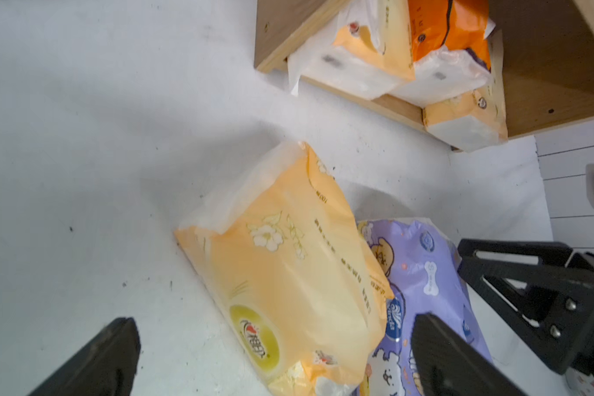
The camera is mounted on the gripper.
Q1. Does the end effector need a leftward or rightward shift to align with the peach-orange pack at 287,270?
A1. right

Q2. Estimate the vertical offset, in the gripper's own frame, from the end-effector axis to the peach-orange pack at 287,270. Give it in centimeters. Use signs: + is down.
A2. 2.1

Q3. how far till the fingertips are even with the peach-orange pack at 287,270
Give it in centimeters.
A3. 4.3

